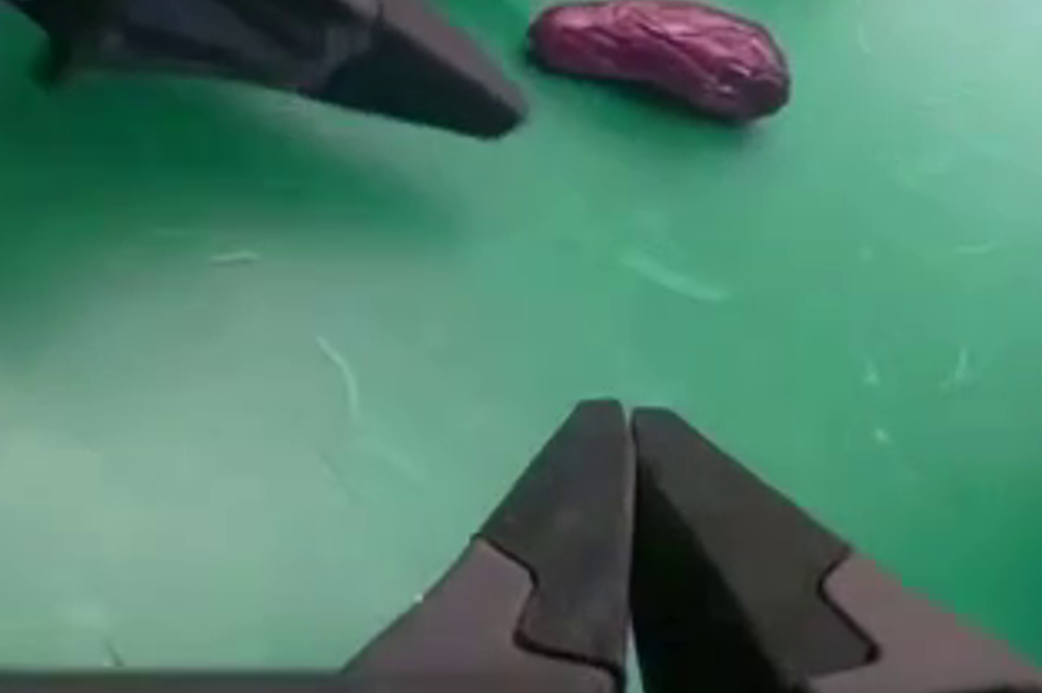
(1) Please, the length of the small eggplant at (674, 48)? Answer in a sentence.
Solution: It's about 5.6 cm long.
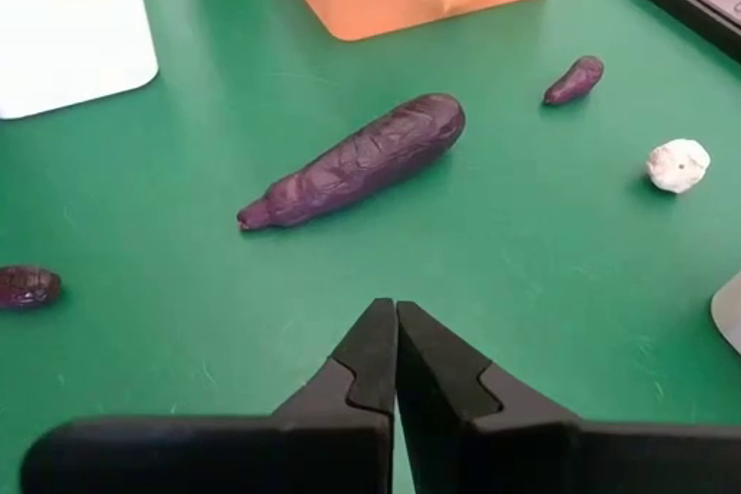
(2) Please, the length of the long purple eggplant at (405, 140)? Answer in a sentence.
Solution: It's about 15.4 cm long.
